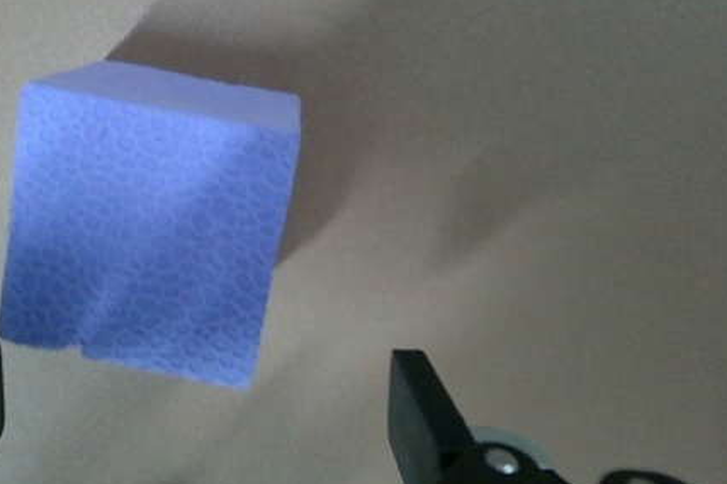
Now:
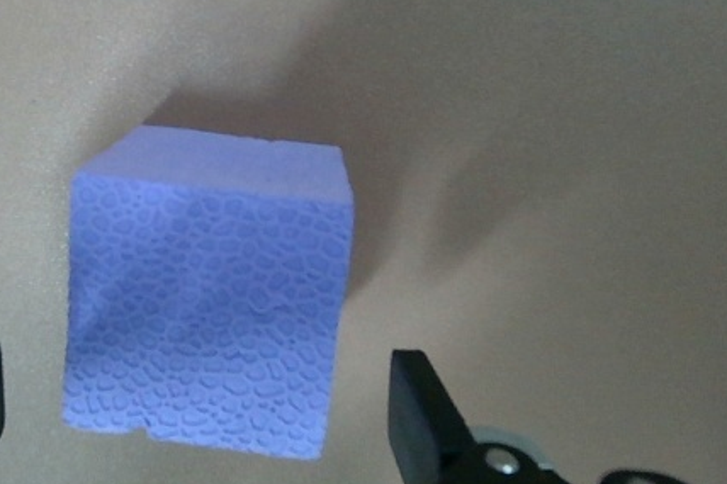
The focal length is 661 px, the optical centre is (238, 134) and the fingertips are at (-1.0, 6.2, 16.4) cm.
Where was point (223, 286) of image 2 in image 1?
[165, 208]
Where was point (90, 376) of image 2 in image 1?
[28, 289]
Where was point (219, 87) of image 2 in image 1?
[187, 31]
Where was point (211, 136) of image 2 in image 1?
[174, 75]
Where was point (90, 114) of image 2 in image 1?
[54, 45]
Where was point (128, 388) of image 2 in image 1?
[65, 304]
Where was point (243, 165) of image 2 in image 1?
[199, 98]
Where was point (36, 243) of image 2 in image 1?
out of view
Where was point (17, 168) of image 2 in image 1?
out of view
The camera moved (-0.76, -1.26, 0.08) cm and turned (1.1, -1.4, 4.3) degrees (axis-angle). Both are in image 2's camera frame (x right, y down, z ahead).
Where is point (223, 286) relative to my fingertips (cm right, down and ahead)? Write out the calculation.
In image 1: (165, 208)
Lens distortion: small
With the camera's turn undone = (165, 208) rotated by (-1.1, 1.4, -4.3) degrees = (187, 225)
Disparity in y = 225 - 286 = -61 px
Pixels from centre = 225 - 134 = 91 px
Depth = (focal length · move down - pixels from centre · move ahead) / disparity = (661 · (-1.26) - 91 · 0.08) / (-61) = (-832.86 - 7.28) / (-61) = -840.14 / (-61) = 13.8 cm
Right of the camera = (x - centre x) · depth / focal length = (223 - 238) · 13.8 / 661 = -0.3 cm
Down from the camera = (y - centre y) · depth / focal length = (286 - 134) · 13.8 / 661 = 3.2 cm
Offset = (right, down, depth) - fingertips = (-0.3, 3.2, 13.8) - (-1.0, 6.2, 16.4) = (0.7, -3.0, -2.6) cm
Between the fingers? no
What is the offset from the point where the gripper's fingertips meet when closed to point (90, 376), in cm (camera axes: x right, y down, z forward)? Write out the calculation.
In image 1: (28, 289)
Lens distortion: small
With the camera's turn undone = (28, 289) rotated by (-1.1, 1.4, -4.3) degrees = (57, 316)
Disparity in y = 316 - 376 = -60 px
Pixels from centre = 316 - 134 = 182 px
Depth = (focal length · move down - pixels from centre · move ahead) / disparity = (661 · (-1.26) - 182 · 0.08) / (-60) = (-832.86 - 14.56) / (-60) = -847.42 / (-60) = 14.1 cm
Right of the camera = (x - centre x) · depth / focal length = (90 - 238) · 14.1 / 661 = -3.2 cm
Down from the camera = (y - centre y) · depth / focal length = (376 - 134) · 14.1 / 661 = 5.2 cm
Offset = (right, down, depth) - fingertips = (-3.2, 5.2, 14.1) - (-1.0, 6.2, 16.4) = (-2.2, -1.0, -2.3) cm
Between the fingers? maybe
